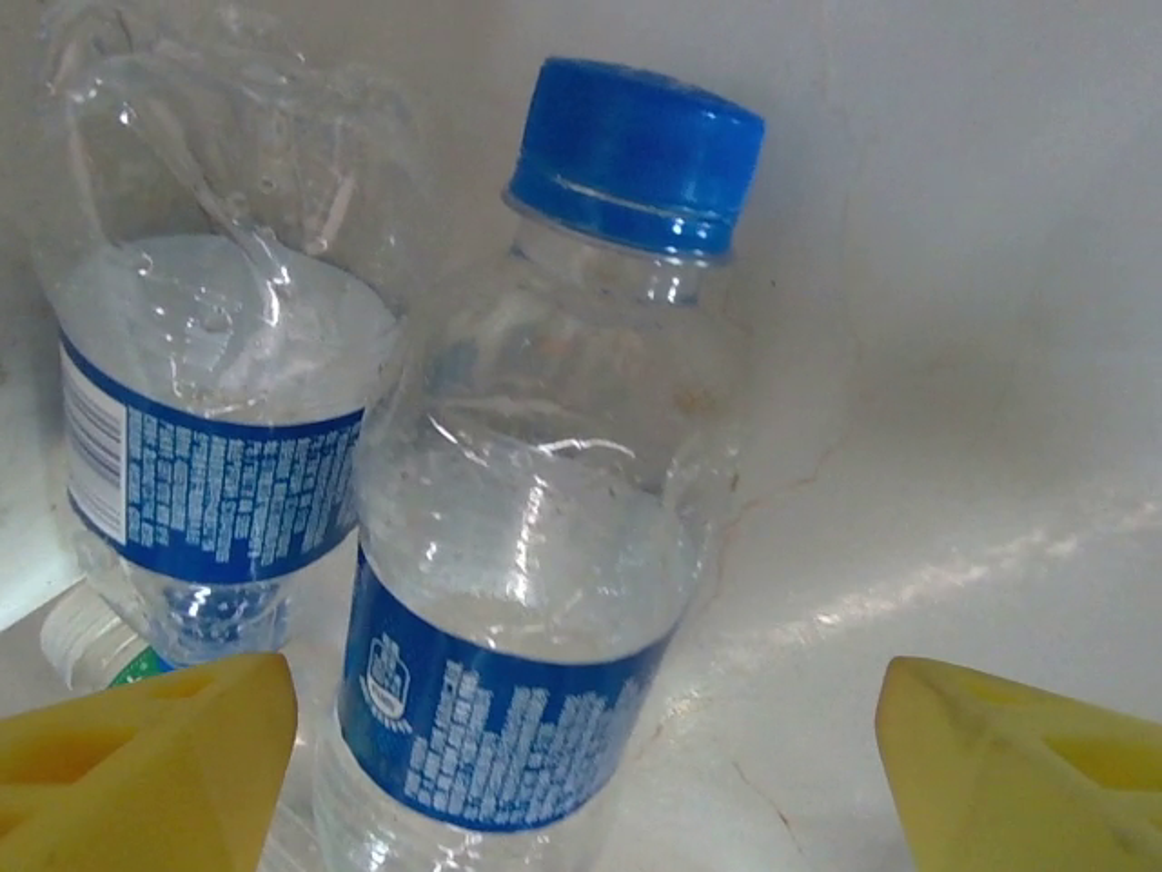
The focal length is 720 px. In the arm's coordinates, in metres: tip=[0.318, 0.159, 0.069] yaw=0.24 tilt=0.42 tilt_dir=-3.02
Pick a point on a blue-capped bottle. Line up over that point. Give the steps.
Blue-capped bottle: pixel (529, 602)
Spot straight below the gripper: (599, 672)
Gap right in the picture ≈ -0.009 m
Gap up in the picture ≈ 0.011 m
Picture right, in the arm's axes = (cos(yaw), sin(yaw)) = (cos(0.24), sin(0.24)) = (0.971, 0.238)
Picture up, in the arm's axes = (-sin(yaw), cos(yaw)) = (-0.238, 0.971)
Move = gap right × picture right + gap up × picture up = -0.009 × (0.971, 0.238) + 0.011 × (-0.238, 0.971) = (-0.011, 0.009) m
Goal = tip + move = (0.318, 0.159) + (-0.011, 0.009) = (0.307, 0.168) m
Length of the move = √((-0.011)² + 0.009²) = 0.014 m
Lined up before moving (within 0.02 m)? 0.014 < 0.02, so yes
